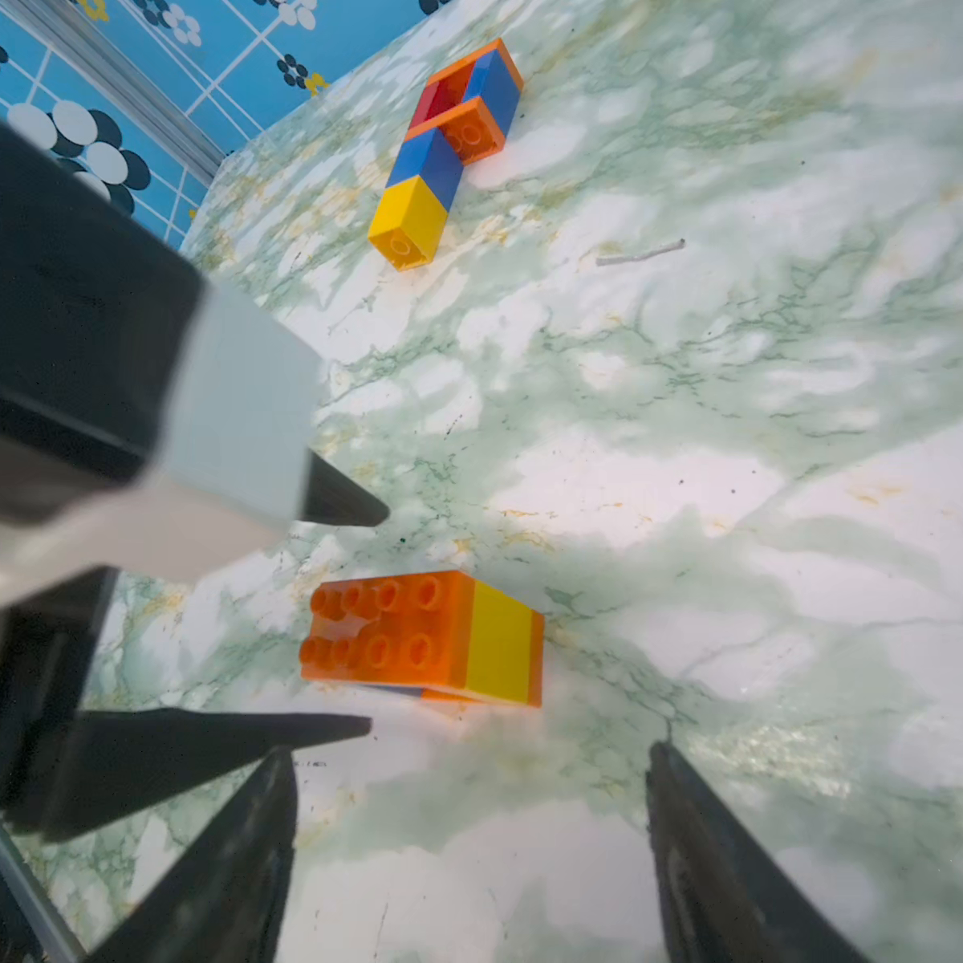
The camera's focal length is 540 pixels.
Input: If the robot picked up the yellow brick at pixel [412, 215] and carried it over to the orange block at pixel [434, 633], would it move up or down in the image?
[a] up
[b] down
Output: b
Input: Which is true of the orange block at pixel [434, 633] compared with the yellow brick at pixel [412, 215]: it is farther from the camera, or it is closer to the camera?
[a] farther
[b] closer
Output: b
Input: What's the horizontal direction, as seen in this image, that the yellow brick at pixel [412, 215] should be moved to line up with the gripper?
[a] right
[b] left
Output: a
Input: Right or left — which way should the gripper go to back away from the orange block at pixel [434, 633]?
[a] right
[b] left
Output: a
